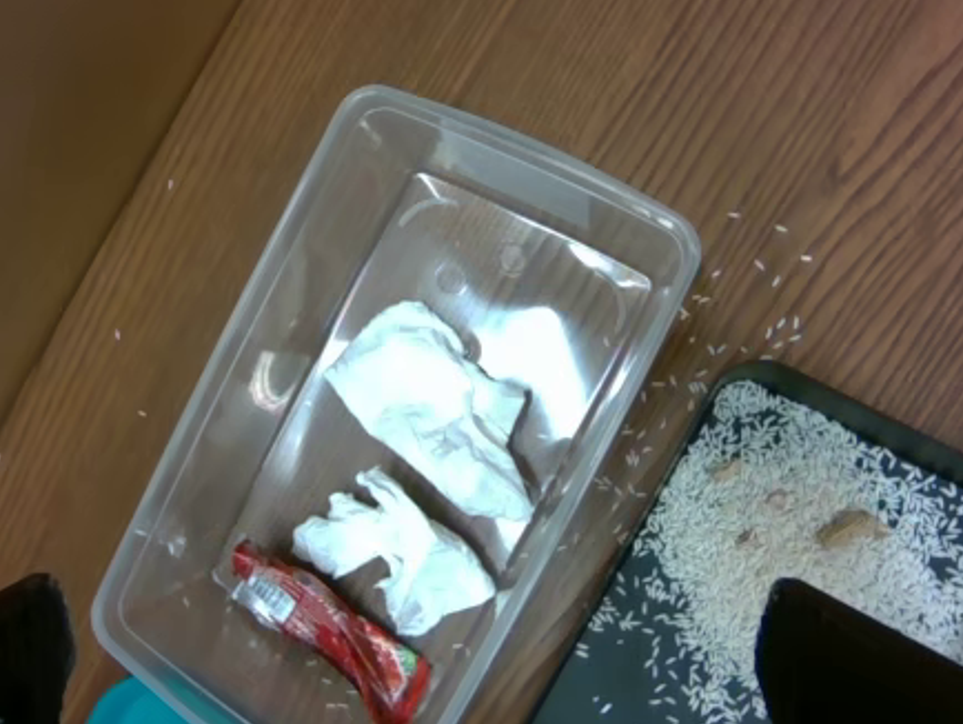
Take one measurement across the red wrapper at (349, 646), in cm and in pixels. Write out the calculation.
Physical size: about 13.7 cm
Edge pixels: (237, 546), (416, 705)
Size in the image = sqrt((416 - 237)^2 + (705 - 546)^2) = 239 px
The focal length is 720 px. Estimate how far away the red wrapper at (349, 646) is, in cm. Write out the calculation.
Depth = focal length * physical size / size in the image = 720 * 13.7 / 239 = 41.3 cm
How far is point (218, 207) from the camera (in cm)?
48.0
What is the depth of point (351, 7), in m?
0.463
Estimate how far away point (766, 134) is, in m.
0.391
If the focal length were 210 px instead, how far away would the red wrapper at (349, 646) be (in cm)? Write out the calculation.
Depth = focal length * physical size / size in the image = 210 * 13.7 / 239 = 12.0 cm
